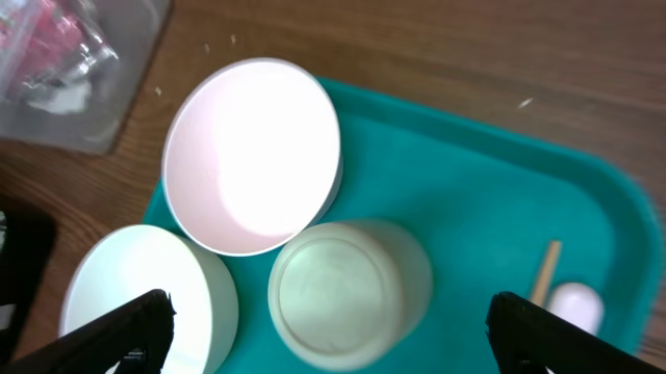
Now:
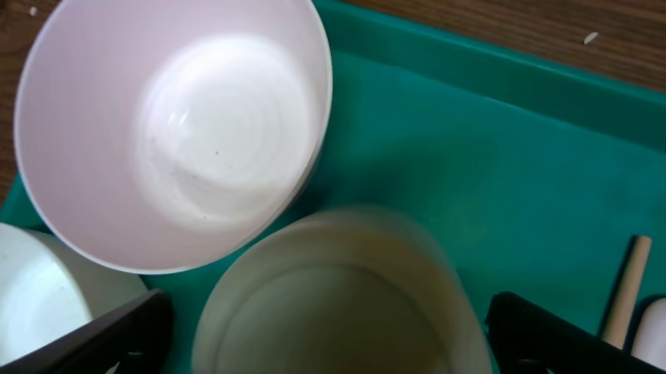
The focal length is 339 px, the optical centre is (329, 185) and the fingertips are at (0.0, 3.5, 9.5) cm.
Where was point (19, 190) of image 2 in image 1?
[158, 197]
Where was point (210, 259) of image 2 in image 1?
[270, 247]
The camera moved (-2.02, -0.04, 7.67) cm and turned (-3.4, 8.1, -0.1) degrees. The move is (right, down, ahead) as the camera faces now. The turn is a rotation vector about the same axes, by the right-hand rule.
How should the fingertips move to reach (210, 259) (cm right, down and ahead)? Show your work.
In image 1: (270, 247)
Lens distortion: small
With the camera's turn undone = (270, 247) rotated by (3.4, -8.1, 0.1) degrees = (220, 228)
Parallax in y = 228 - 259 = -31 px
Pixels from centre = 228 - 185 = 43 px
Depth = (focal length × move down - pixels from centre × move ahead) / parallax = (339 × (-0.04) - 43 × 7.67) / (-31) = (-13.56 - 329.81) / (-31) = -343.37 / (-31) = 11.1 cm
Right of the camera = (x - centre x) × depth / focal length = (210 - 329) × 11.1 / 339 = -3.9 cm
Down from the camera = (y - centre y) × depth / focal length = (259 - 185) × 11.1 / 339 = 2.4 cm
Offset = (right, down, depth) - fingertips = (-3.9, 2.4, 11.1) - (0.0, 3.5, 9.5) = (-3.9, -1.1, 1.6) cm
Between the fingers? no
